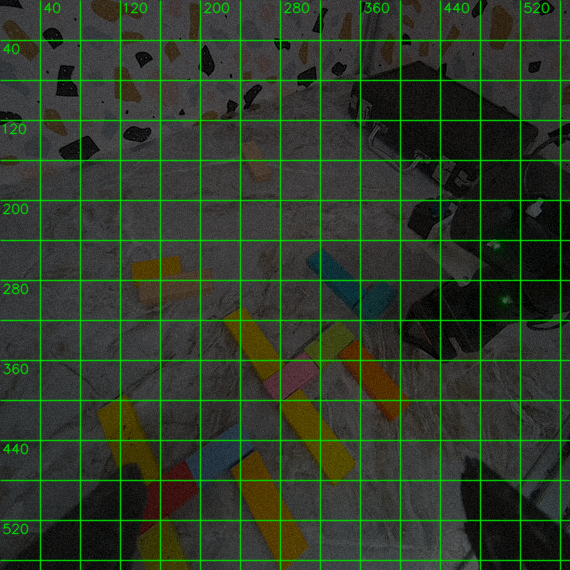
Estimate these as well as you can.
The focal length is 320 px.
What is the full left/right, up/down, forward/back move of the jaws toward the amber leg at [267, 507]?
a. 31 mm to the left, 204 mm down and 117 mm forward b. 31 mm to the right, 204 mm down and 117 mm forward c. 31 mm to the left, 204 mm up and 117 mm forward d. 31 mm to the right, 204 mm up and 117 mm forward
a
